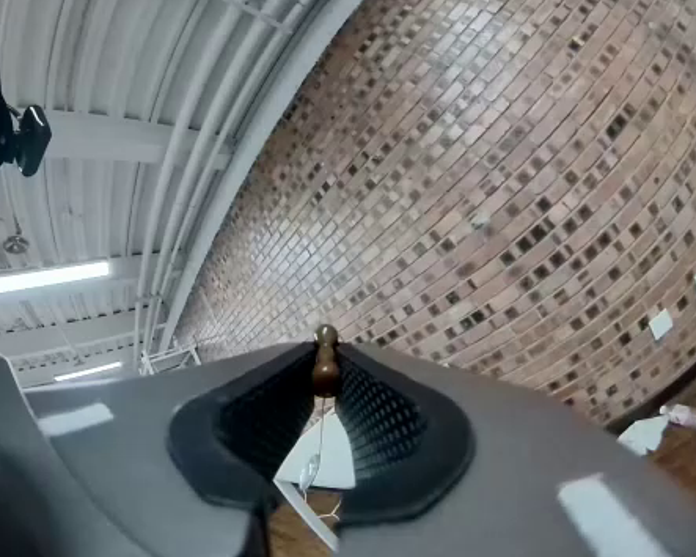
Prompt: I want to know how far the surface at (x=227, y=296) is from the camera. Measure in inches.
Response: 77.8 inches

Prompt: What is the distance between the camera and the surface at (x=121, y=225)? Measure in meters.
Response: 1.786 meters

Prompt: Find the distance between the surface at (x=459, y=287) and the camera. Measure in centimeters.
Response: 92.2 centimeters

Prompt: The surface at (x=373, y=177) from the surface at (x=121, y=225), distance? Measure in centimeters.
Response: 255.7 centimeters

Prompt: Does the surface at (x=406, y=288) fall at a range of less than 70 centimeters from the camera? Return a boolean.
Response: False

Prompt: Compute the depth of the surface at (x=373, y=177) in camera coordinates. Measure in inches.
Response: 39.7 inches

